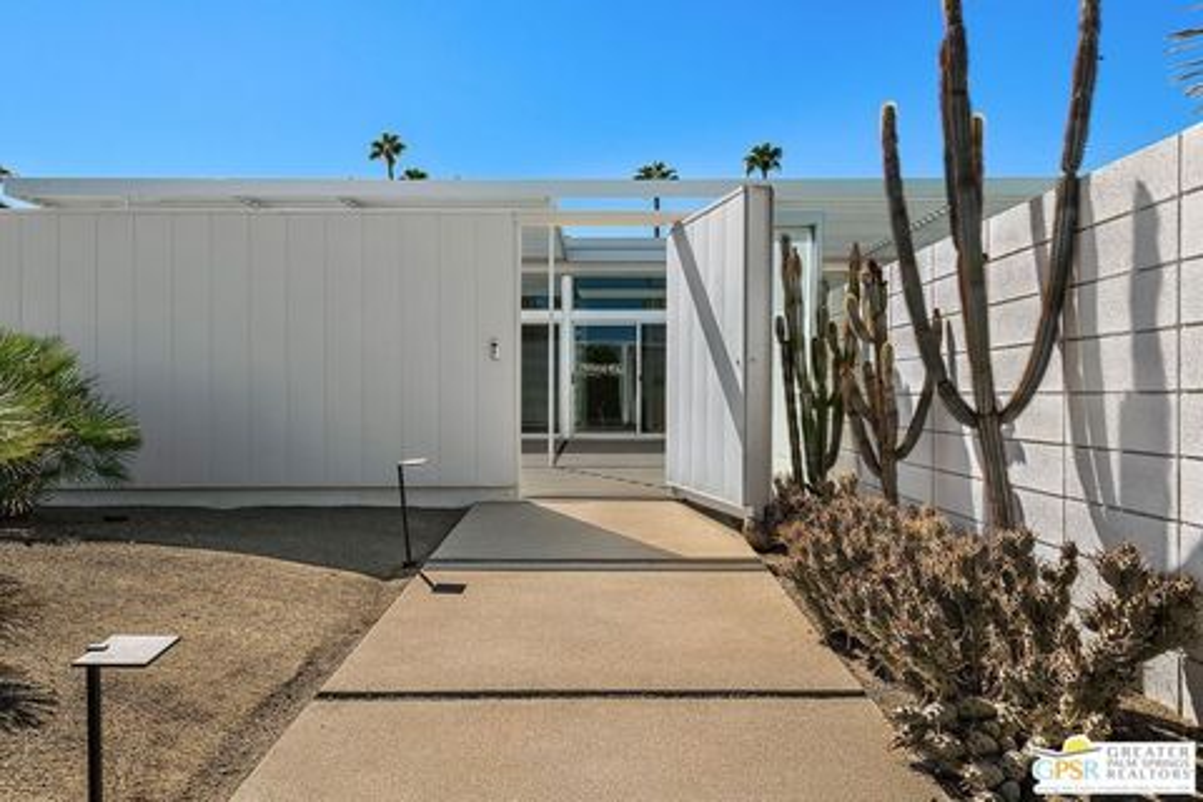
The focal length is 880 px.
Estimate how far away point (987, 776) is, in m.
2.887
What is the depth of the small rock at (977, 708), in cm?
311.9
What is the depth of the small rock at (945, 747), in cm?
305.3
